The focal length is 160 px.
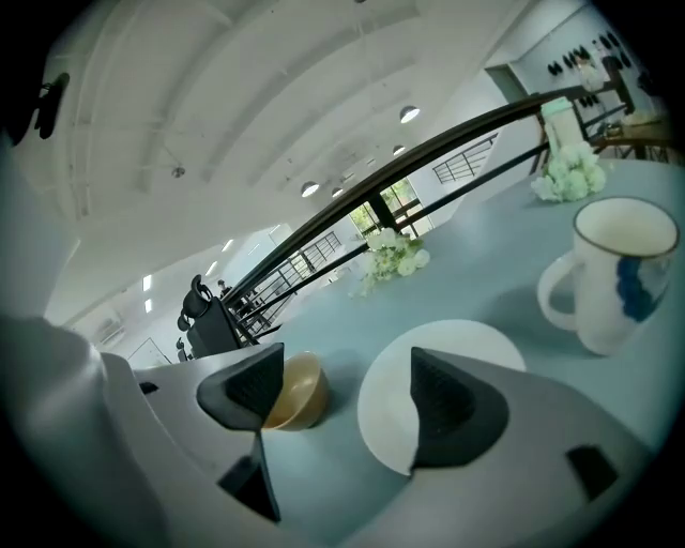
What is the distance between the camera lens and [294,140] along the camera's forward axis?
336.5 cm

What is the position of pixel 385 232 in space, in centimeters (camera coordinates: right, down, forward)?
(9.7, -8.4, 36.1)

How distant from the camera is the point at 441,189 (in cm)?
545.4

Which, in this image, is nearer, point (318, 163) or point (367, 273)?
point (367, 273)

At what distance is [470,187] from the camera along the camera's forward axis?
51.6 cm

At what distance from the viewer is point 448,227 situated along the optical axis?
39.5cm

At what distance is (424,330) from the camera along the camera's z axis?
17.6cm

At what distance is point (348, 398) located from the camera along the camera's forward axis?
0.16m

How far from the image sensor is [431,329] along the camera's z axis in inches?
6.70

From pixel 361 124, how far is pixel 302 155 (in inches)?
78.30

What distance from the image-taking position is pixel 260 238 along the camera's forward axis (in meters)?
5.45

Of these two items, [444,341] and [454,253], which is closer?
[444,341]

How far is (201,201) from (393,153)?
5.95 meters

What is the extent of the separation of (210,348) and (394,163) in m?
1.35

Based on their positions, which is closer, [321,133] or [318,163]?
[321,133]

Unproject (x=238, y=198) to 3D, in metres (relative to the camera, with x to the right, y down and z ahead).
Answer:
(-2.707, -1.813, 3.509)

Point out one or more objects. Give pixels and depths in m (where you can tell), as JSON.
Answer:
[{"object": "plate", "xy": [398, 399], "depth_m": 0.128}, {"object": "mug", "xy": [610, 275]}, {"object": "bowl", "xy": [297, 391]}]

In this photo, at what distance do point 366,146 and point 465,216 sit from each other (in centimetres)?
605.7
